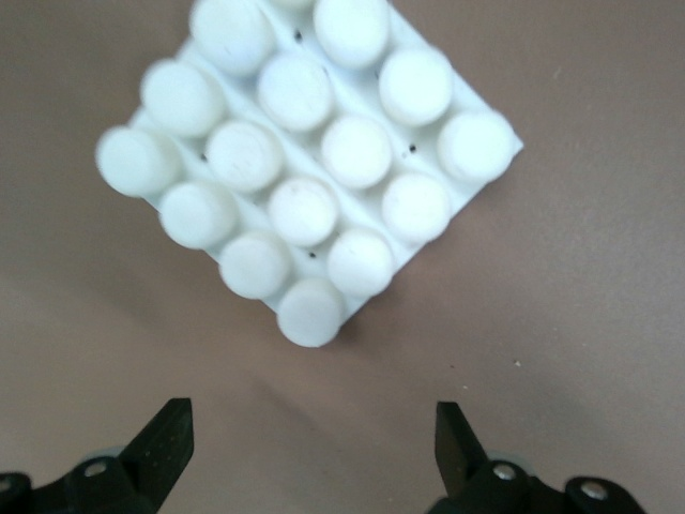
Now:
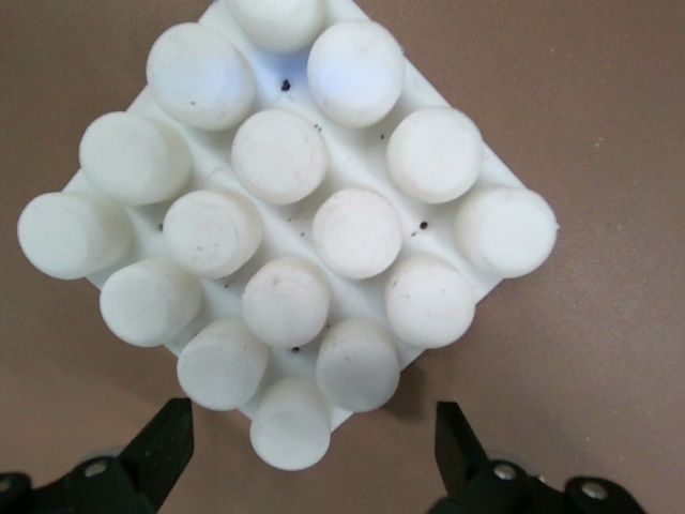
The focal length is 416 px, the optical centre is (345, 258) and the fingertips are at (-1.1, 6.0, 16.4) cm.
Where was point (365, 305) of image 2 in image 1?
[366, 215]
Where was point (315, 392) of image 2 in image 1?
[328, 286]
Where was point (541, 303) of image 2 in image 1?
[512, 213]
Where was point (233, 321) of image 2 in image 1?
[261, 231]
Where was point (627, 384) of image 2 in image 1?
[588, 282]
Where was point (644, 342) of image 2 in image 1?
[601, 244]
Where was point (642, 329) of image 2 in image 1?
[599, 233]
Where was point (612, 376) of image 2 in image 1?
[575, 274]
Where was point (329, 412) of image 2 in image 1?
[339, 302]
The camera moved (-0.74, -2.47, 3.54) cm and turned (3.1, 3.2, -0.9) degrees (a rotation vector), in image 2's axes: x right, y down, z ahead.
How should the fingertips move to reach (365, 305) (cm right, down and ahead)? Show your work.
Match in image 1: (366, 215)
Lens distortion: small
With the camera's turn undone = (366, 215) rotated by (-3.1, -3.2, 0.9) degrees = (343, 238)
Shift in y = 238 - 305 = -67 px
Pixels from centre = 238 - 258 = -20 px
Depth = (focal length * move down - pixels from centre * move ahead) / shift = (416 * (-2.47) - (-20) * 3.54) / (-67) = (-1027.52 - (-70.8)) / (-67) = -956.72 / (-67) = 14.3 cm
Right of the camera = (x - centre x) * depth / focal length = (365 - 345) * 14.3 / 416 = 0.7 cm
Down from the camera = (y - centre y) * depth / focal length = (305 - 258) * 14.3 / 416 = 1.6 cm
Offset = (right, down, depth) - fingertips = (0.7, 1.6, 14.3) - (-1.1, 6.0, 16.4) = (1.8, -4.4, -2.1) cm
Would the fingertips close on that exact spot? no
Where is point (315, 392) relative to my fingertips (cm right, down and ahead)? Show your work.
Match in image 1: (328, 286)
Lens distortion: small
With the camera's turn undone = (328, 286) rotated by (-3.1, -3.2, 0.9) degrees = (304, 308)
Shift in y = 308 - 392 = -84 px
Pixels from centre = 308 - 258 = 50 px
Depth = (focal length * move down - pixels from centre * move ahead) / shift = (416 * (-2.47) - 50 * 3.54) / (-84) = (-1027.52 - 177) / (-84) = -1204.52 / (-84) = 14.3 cm
Right of the camera = (x - centre x) * depth / focal length = (315 - 345) * 14.3 / 416 = -1.0 cm
Down from the camera = (y - centre y) * depth / focal length = (392 - 258) * 14.3 / 416 = 4.6 cm
Offset = (right, down, depth) - fingertips = (-1.0, 4.6, 14.3) - (-1.1, 6.0, 16.4) = (0.1, -1.4, -2.1) cm
Would the fingertips close on that exact spot? maybe
